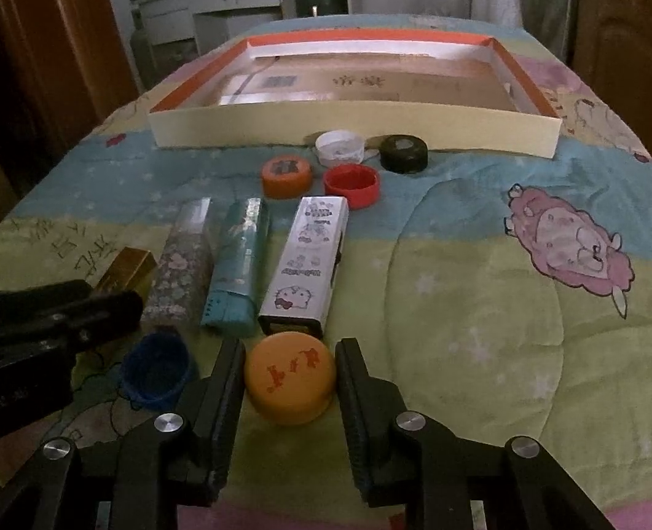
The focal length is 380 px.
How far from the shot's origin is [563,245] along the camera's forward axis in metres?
0.170

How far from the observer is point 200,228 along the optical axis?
0.579 ft

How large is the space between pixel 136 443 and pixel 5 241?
0.844 ft

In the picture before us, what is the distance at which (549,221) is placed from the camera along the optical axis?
18.3 cm

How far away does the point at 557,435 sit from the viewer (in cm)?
10.9

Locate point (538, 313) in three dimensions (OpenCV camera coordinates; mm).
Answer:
(92, 21, 145)

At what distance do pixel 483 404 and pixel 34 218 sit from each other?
0.312m

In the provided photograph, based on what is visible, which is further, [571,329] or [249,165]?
[249,165]

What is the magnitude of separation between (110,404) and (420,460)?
126 millimetres

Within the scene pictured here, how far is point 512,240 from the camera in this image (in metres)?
0.175

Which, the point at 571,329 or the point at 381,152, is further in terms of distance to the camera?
the point at 381,152

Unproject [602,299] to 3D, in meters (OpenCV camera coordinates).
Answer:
(0.132, 0.017, 0.145)

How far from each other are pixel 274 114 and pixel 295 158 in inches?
1.73

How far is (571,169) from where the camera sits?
216 mm

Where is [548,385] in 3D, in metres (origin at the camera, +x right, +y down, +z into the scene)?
(0.086, 0.046, 0.122)

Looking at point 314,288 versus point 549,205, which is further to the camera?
point 549,205

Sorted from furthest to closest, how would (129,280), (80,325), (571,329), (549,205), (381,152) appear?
(381,152)
(549,205)
(129,280)
(571,329)
(80,325)

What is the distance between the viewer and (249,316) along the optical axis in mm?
148

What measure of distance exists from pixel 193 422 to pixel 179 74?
0.482 meters

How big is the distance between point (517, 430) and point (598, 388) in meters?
0.042

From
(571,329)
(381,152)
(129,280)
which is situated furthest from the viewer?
(381,152)

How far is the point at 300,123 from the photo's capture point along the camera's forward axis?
0.242m

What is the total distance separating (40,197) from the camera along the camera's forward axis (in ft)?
0.817
